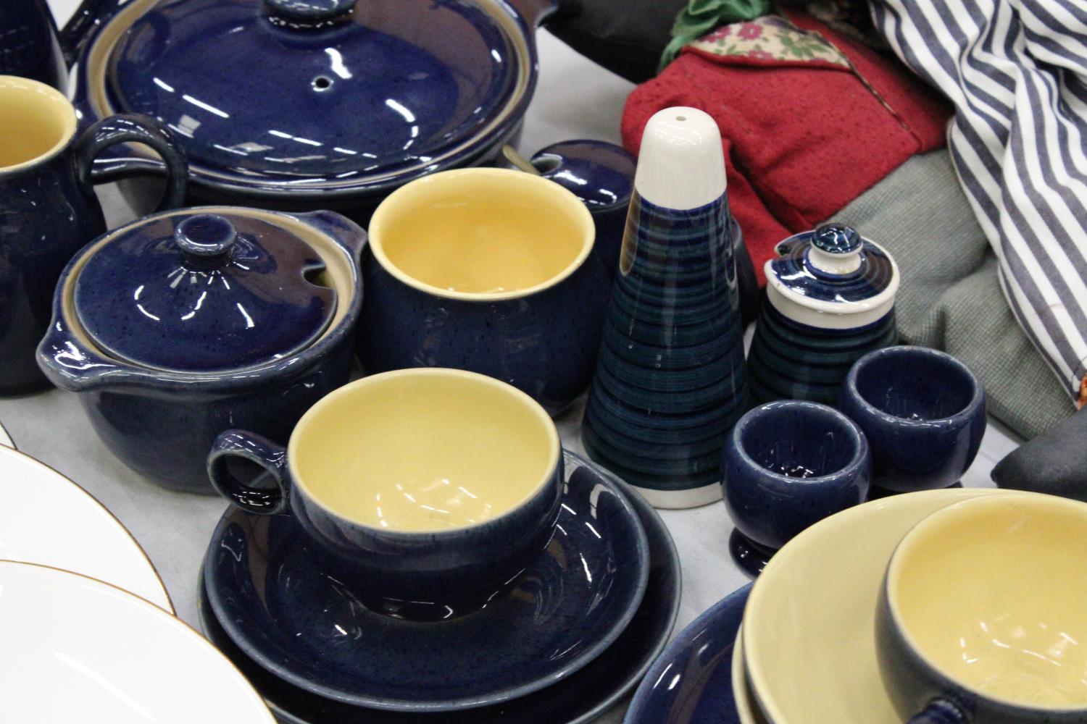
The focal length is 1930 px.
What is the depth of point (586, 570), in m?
0.667
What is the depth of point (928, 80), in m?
0.820
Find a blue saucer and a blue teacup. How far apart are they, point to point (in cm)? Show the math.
Blue saucer: pixel (441, 650), depth ≈ 63.7 cm
Blue teacup: pixel (410, 485), depth ≈ 68.9 cm
Offset across the image ≈ 5.3 cm
Depth offset = 68.9 − 63.7 = 5.2 cm
Distance = √(offset across the image² + depth offset²) = √(5.3² + 5.2²) = 7.4 cm
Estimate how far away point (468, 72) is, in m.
0.785
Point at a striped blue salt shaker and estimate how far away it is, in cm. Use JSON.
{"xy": [673, 323], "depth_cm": 68.3}
